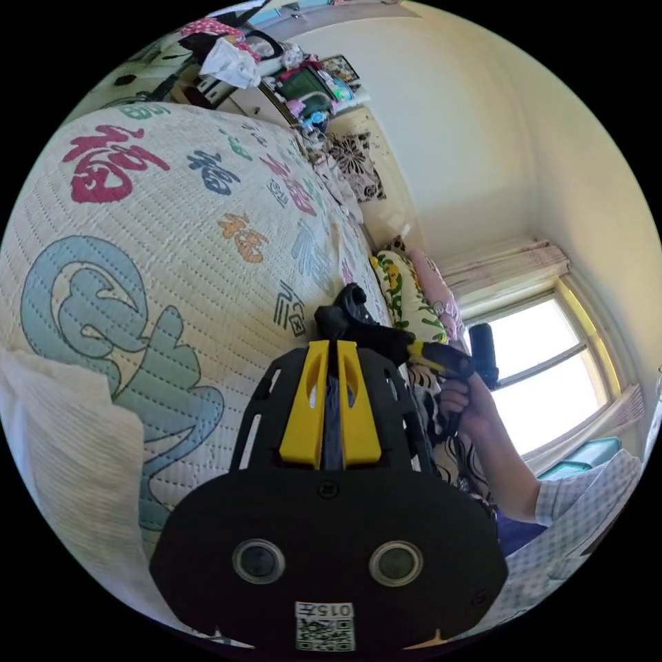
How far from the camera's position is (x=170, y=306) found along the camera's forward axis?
0.114 m

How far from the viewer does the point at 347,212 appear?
1.167 metres

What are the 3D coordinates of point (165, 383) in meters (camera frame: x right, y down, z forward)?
(-0.113, 0.031, 0.097)

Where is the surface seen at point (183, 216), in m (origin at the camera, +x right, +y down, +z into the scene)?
(-0.153, -0.120, 0.134)

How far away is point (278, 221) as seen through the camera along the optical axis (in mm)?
306

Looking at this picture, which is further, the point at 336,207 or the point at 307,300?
the point at 336,207

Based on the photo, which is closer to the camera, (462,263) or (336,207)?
(336,207)

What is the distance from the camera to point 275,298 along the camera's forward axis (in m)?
0.234

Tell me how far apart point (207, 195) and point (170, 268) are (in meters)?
0.128

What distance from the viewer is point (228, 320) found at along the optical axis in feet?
0.531

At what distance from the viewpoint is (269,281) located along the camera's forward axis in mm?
234

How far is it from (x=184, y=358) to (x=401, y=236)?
2.257 metres

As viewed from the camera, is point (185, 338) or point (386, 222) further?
point (386, 222)

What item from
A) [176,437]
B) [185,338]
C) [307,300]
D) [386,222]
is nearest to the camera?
[176,437]

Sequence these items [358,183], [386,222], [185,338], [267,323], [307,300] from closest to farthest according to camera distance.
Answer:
[185,338] → [267,323] → [307,300] → [358,183] → [386,222]

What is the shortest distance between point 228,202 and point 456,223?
2454 mm

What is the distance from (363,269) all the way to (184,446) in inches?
37.19

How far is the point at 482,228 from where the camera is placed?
171.5cm

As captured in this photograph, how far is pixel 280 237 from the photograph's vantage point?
11.51 inches

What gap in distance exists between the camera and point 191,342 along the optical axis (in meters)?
0.124

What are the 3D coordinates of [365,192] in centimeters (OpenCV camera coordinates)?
(26.4, -126.5, 140.2)

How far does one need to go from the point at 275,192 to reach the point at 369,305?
514 millimetres

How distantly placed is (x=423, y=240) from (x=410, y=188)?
635mm
